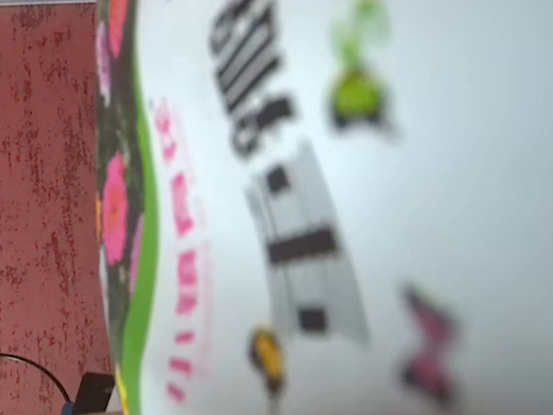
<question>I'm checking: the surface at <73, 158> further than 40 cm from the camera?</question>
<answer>Yes</answer>
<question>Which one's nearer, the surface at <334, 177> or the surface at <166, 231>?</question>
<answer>It's the surface at <334, 177>.</answer>
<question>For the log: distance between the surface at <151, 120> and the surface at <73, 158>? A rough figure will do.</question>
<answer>They're about 55 cm apart.</answer>
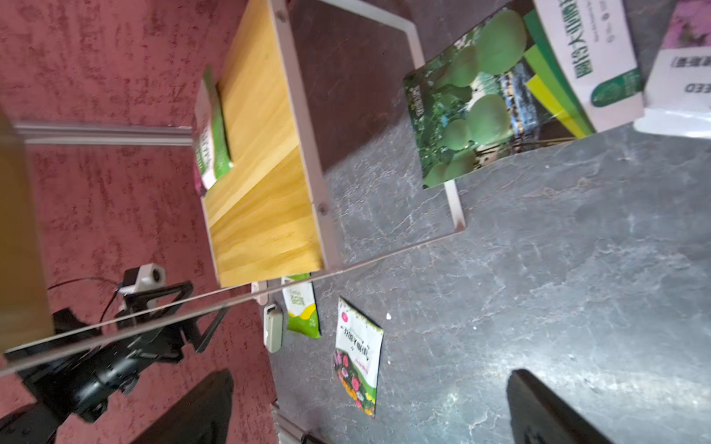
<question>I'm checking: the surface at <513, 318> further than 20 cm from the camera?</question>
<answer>Yes</answer>
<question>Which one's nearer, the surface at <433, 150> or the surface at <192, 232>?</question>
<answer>It's the surface at <433, 150>.</answer>
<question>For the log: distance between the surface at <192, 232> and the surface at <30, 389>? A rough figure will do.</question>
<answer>They're about 46 cm apart.</answer>
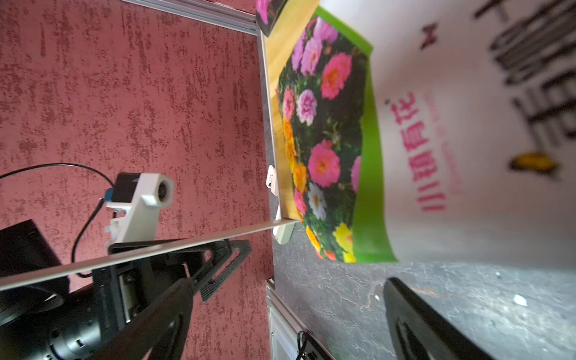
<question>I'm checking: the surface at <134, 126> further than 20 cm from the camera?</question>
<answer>Yes</answer>
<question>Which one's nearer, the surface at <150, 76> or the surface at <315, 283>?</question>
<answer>It's the surface at <315, 283>.</answer>
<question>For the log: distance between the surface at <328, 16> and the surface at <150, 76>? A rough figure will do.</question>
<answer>They're about 55 cm apart.</answer>
